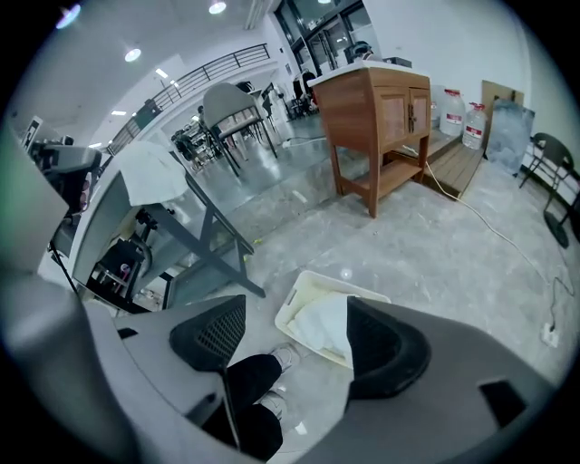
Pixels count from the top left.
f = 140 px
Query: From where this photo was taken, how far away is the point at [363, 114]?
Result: Maybe 420 millimeters.
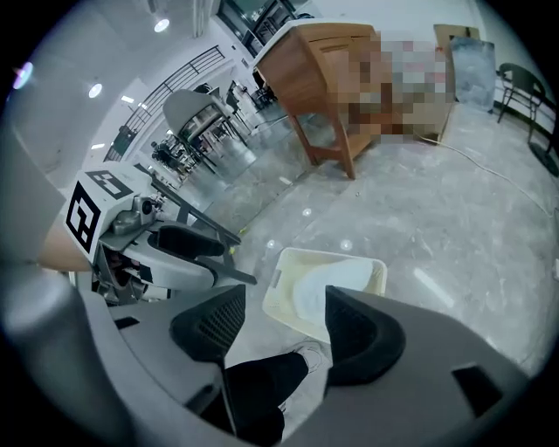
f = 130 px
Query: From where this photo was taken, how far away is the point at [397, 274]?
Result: Maybe 371 millimeters.
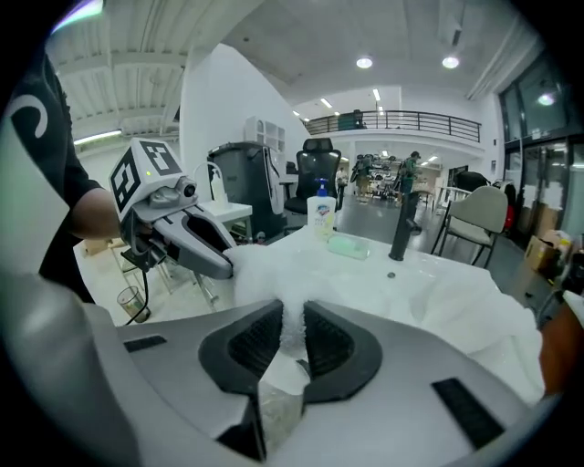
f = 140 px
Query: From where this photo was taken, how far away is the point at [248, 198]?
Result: Maybe 1292 millimeters.
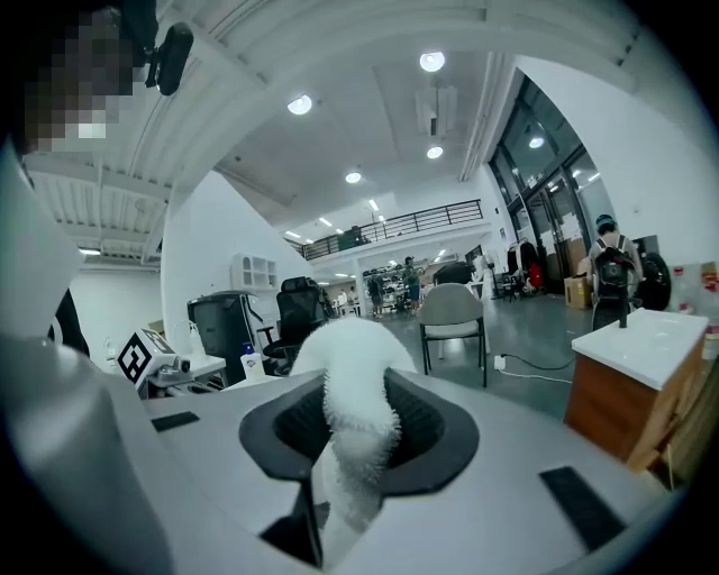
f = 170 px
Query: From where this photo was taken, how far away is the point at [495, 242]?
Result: Maybe 5017 millimeters.
